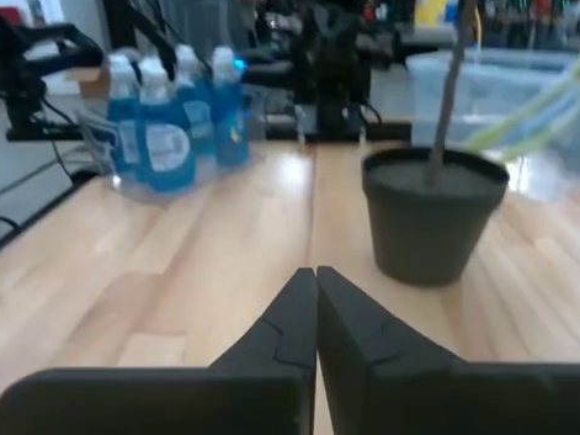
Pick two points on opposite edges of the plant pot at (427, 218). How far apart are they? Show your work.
True span ~ 9.3 cm
Edges: (370, 216), (489, 216)
Span in pixels = 489 - 370 = 119 px
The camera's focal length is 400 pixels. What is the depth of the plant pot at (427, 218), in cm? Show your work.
Depth = focal length * true span / span in pixels = 400 * 9.3 / 119 = 31.3 cm
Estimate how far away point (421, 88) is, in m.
0.562
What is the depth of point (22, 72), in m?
0.734
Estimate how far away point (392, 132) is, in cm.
71.2
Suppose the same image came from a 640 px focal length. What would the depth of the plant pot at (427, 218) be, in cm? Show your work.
Depth = focal length * true span / span in pixels = 640 * 9.3 / 119 = 50.0 cm
